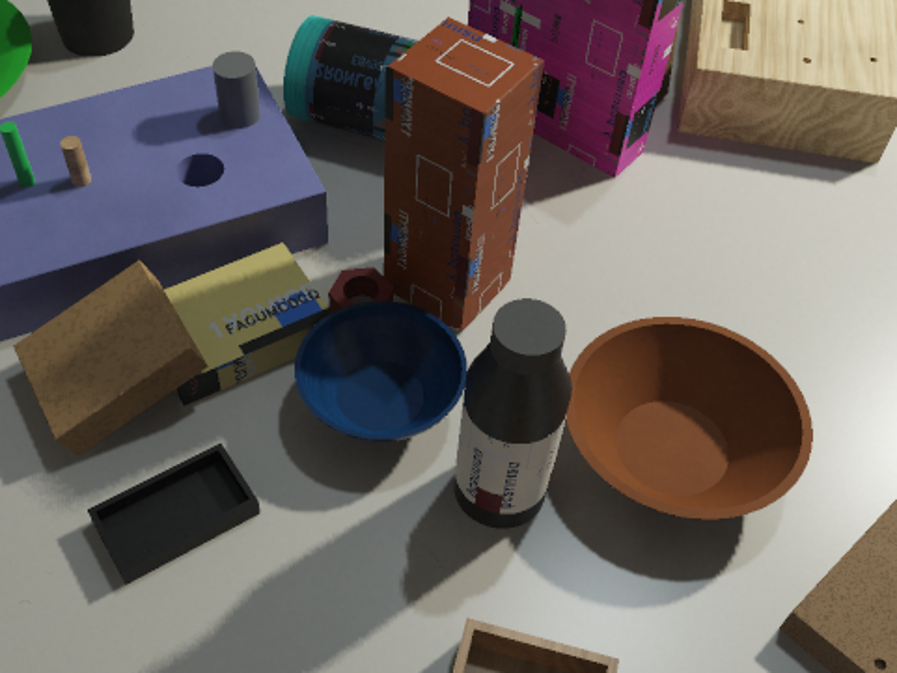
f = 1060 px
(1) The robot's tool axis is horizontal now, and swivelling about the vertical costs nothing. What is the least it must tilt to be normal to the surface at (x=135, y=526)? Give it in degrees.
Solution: Roughly 90°
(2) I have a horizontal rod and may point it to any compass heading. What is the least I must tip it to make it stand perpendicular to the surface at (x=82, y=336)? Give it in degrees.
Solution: Roughly 71°
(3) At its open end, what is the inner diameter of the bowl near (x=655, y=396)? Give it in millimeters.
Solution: Roughly 111mm
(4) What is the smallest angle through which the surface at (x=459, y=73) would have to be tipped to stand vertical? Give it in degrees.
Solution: Roughly 90°
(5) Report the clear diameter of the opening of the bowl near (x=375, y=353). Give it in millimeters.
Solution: Roughly 83mm
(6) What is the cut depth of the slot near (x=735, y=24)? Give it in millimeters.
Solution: Roughly 13mm
